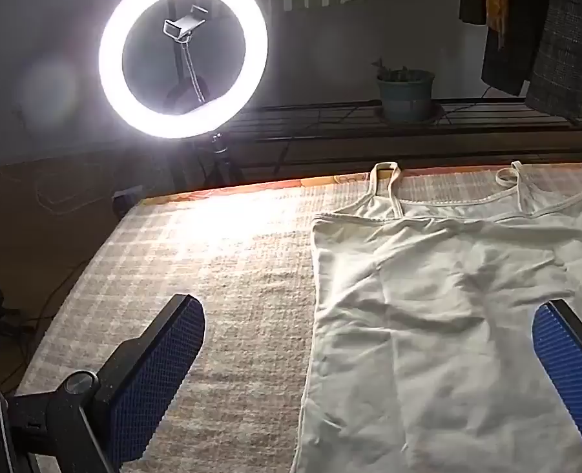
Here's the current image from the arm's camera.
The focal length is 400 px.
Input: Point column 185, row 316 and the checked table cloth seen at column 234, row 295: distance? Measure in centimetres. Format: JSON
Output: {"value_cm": 34.0}
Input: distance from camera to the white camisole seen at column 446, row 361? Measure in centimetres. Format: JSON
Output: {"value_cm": 30.2}
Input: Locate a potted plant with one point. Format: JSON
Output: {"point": [405, 88]}
